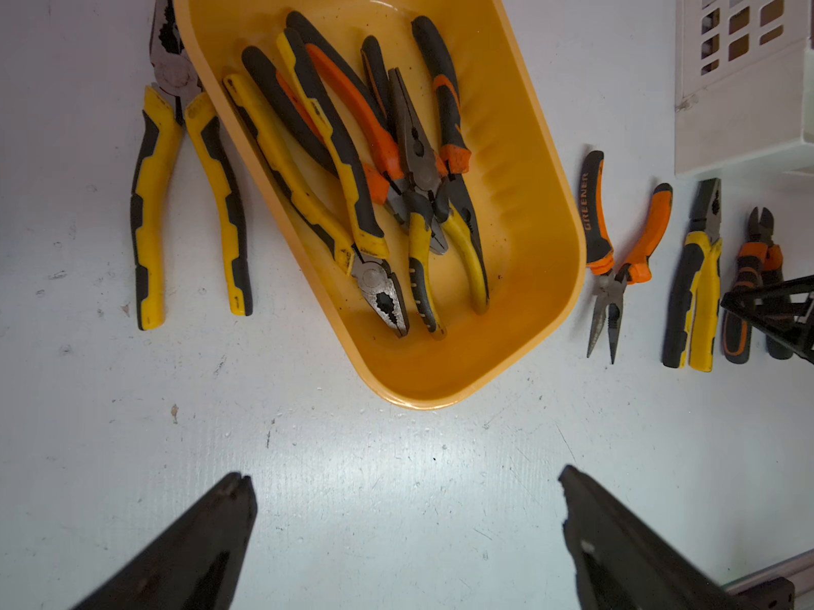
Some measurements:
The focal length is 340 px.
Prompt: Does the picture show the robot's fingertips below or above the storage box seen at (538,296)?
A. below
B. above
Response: A.

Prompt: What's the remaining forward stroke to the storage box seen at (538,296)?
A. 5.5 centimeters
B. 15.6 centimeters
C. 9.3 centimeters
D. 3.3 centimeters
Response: B.

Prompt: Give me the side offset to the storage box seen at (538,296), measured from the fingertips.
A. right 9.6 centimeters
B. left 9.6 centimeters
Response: A.

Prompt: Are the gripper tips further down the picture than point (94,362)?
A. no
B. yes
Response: B.

